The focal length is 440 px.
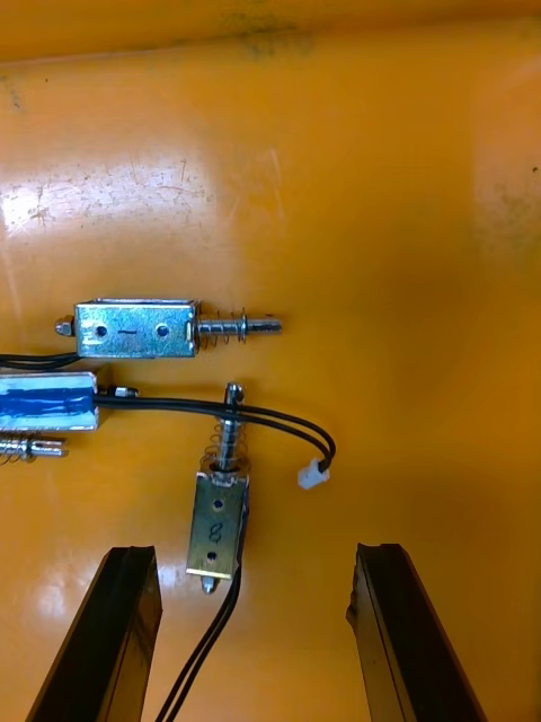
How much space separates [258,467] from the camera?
13.2 cm

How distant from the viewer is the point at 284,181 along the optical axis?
4.60 inches

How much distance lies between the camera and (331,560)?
13.9cm

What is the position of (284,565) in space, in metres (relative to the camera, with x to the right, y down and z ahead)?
(0.008, 0.068, 0.139)

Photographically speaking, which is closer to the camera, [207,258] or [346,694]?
[207,258]

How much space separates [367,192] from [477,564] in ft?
0.39

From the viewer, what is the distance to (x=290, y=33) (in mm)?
110

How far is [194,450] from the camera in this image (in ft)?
0.43

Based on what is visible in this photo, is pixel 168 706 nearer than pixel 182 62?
No

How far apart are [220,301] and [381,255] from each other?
4.6 centimetres

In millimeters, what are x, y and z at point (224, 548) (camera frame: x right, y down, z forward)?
(-9, 54, 120)

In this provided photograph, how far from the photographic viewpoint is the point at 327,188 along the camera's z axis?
0.385ft

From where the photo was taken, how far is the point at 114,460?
0.431 ft

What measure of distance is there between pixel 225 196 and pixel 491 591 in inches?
5.83

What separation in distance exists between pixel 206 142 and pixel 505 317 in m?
0.10

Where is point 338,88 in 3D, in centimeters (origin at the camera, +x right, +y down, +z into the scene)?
(2.0, -6.7, 11.3)

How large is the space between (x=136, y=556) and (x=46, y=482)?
4.6 cm

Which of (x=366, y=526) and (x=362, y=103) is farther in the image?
(x=366, y=526)

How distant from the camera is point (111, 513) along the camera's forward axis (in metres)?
0.14

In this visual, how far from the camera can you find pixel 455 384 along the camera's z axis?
12.8cm
